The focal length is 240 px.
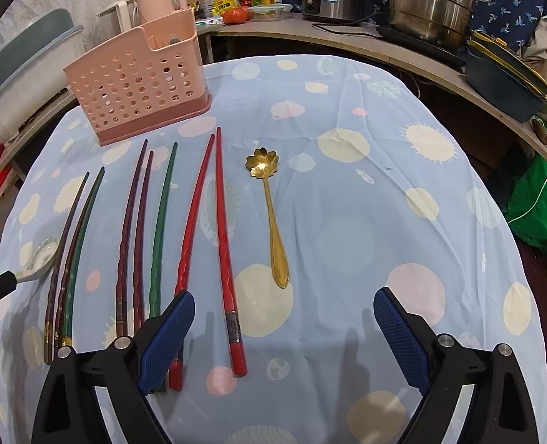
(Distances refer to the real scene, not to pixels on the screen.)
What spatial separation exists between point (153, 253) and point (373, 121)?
26.2cm

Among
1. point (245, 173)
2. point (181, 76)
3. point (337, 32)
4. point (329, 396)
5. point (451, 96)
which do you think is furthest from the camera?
point (337, 32)

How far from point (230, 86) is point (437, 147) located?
0.299 metres

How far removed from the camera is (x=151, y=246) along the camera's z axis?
0.175 metres

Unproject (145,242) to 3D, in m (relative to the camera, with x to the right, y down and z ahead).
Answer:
(-0.106, 0.016, 0.177)

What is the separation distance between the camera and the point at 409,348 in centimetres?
7.1

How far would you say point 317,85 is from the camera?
306 mm

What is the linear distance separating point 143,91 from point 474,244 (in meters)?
0.393

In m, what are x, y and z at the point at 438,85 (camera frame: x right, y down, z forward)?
(0.400, -0.345, 0.409)

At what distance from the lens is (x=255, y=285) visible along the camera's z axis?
152mm

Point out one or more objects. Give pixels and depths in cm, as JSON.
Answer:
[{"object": "pink holder", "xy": [138, 82], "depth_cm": 22.4}]

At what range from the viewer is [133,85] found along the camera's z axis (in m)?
0.224

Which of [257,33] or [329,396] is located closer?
[329,396]

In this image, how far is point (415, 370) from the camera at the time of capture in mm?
62

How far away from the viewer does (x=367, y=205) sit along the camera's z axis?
0.579 feet

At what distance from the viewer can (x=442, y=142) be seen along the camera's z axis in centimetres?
21.6

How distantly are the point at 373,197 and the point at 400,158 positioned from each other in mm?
65

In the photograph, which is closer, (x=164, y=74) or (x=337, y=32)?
(x=164, y=74)
